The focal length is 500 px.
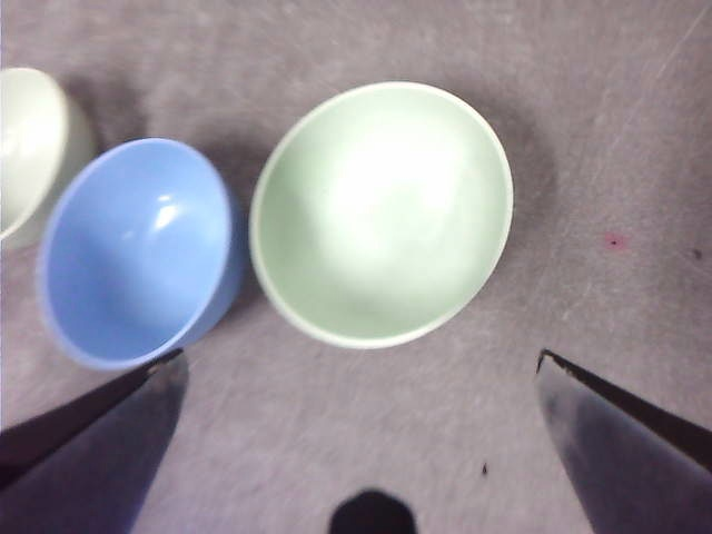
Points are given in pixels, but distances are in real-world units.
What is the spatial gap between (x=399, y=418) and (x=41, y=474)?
0.726ft

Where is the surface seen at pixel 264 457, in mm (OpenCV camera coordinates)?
(-60, 115, 301)

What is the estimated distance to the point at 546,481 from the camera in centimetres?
25.0

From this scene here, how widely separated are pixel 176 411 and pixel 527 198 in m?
0.224

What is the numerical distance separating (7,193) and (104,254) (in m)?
0.134

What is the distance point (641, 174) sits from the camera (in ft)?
0.869

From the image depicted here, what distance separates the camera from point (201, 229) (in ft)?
1.138

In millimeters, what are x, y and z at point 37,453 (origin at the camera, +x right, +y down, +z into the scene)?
(-52, 30, 79)

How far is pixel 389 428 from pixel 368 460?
2.1 centimetres

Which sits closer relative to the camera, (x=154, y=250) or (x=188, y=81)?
(x=154, y=250)

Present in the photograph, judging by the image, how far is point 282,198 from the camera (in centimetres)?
28.6

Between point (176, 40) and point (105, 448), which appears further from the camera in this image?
point (176, 40)

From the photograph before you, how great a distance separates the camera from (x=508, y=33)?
0.307 m

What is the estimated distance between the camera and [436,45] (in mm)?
322

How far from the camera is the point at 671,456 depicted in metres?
0.084

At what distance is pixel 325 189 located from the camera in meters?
0.304

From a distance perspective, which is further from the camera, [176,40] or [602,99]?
[176,40]

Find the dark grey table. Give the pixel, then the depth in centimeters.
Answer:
(623, 146), 27.1 centimeters
